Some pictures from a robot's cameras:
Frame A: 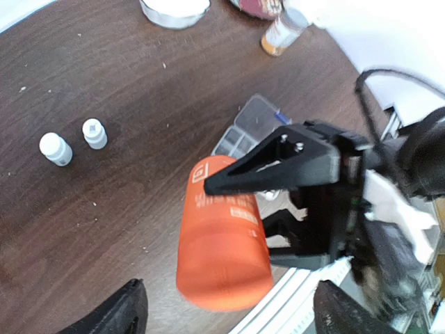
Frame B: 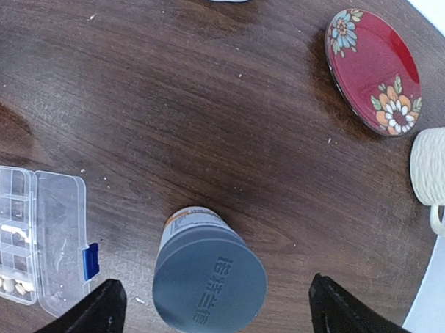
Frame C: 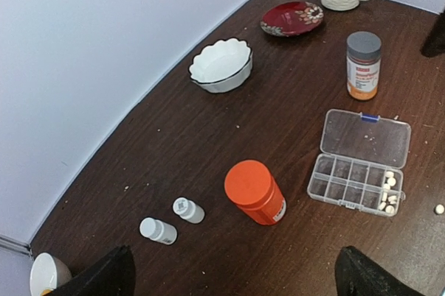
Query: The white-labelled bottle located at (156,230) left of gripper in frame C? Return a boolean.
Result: True
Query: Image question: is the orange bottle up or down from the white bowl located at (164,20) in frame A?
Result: Down.
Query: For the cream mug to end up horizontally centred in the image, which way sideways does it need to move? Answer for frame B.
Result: Left.
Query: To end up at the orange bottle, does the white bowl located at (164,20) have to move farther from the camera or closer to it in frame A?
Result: Closer.
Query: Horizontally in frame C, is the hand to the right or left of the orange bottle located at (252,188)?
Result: Left.
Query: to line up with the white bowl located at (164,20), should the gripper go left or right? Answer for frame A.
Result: Left.
